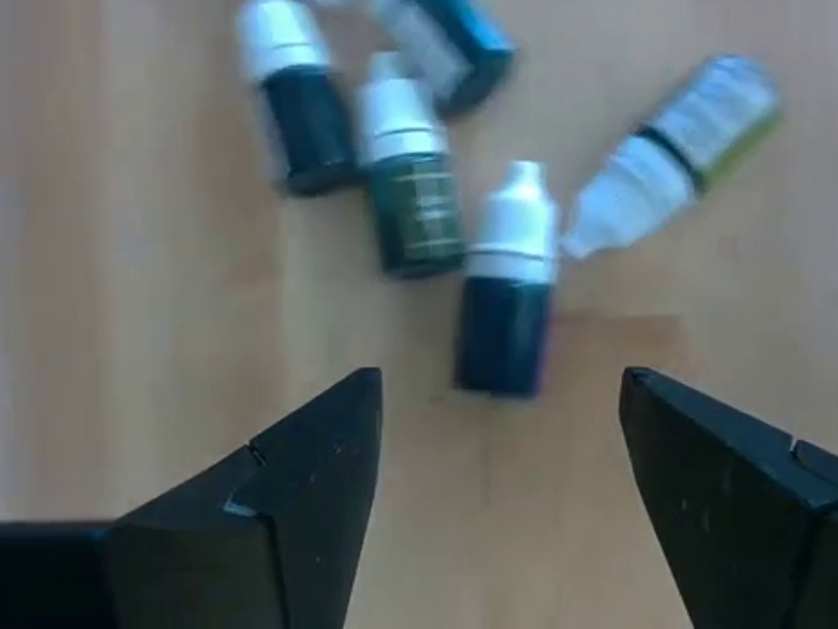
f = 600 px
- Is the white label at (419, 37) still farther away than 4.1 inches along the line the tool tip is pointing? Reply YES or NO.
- NO.
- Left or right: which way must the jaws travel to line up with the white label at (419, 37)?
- The white label at (419, 37)? left.
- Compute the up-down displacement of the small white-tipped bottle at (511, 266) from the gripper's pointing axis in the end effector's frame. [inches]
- 0.8 inches up.
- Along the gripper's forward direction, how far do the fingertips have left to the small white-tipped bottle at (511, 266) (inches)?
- 0.8 inches in the pointing direction.
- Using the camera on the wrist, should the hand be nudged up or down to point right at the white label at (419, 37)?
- Move up in the image.
